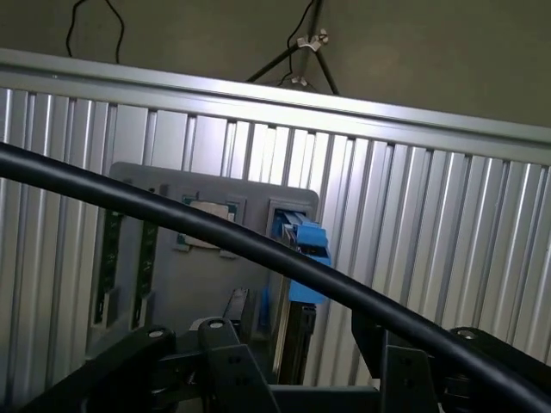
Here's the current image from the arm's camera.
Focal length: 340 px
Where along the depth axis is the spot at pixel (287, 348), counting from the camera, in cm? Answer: 18.9 cm
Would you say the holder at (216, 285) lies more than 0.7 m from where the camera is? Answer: No
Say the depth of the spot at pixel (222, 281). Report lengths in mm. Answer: 337 mm
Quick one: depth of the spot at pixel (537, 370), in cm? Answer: 8.4 cm
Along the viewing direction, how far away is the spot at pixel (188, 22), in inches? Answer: 45.0 in
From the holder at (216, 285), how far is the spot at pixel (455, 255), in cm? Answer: 24.6 cm
